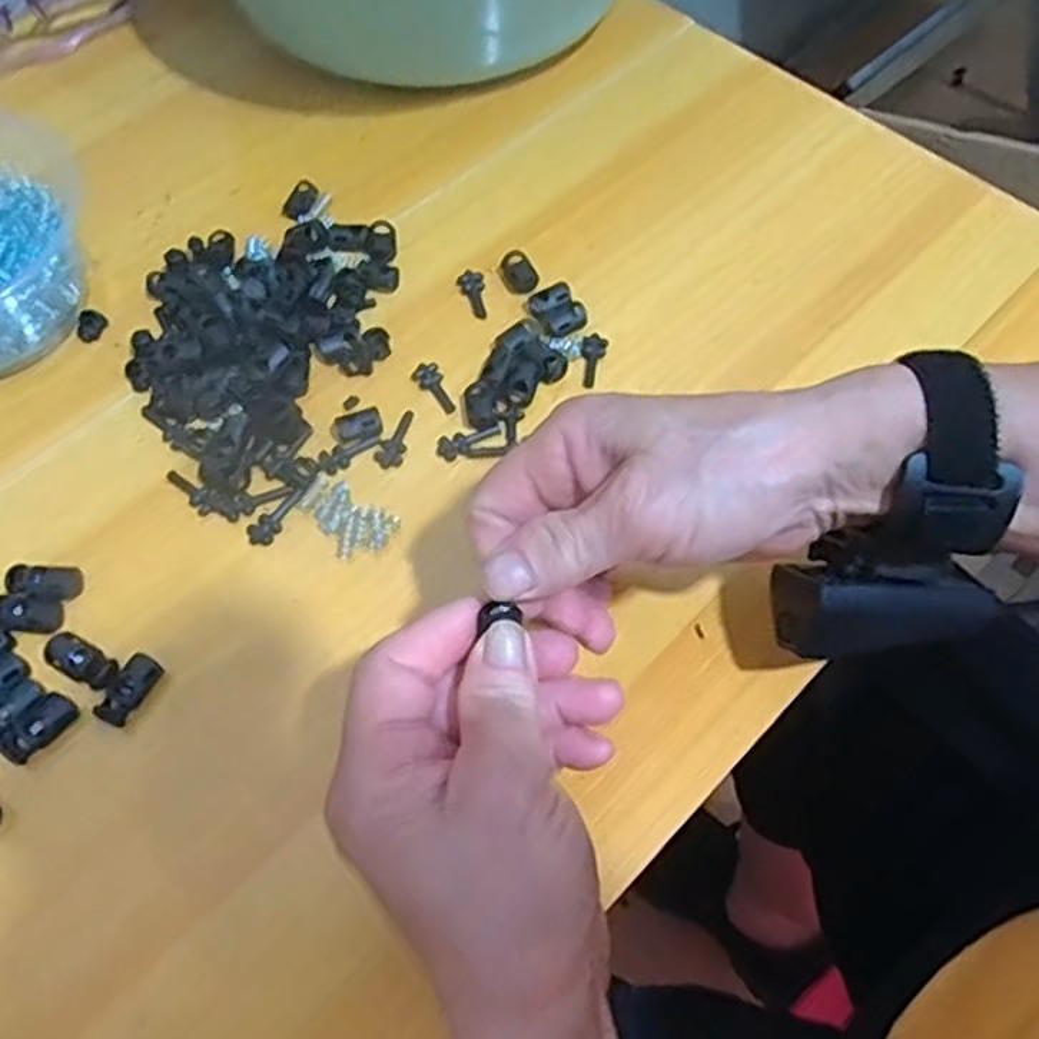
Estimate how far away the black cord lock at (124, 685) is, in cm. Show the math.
Endpoints: (152, 657), (103, 722)
Physical size ≈ 3.1 cm
Apparent size = √((152 − 103)² + (722 − 657)²) = 81 px
Focal length ≈ 850 px
Depth = focal length × physical size / apparent size = 850 × 3.1 / 81 = 32.5 cm
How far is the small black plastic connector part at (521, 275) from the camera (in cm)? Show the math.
Endpoints: (506, 253), (531, 293)
Physical size ≈ 2.3 cm
Apparent size = √((531 − 506)² + (293 − 253)²) = 47 px
Depth = focal length × physical size / apparent size = 850 × 2.3 / 47 = 41.6 cm
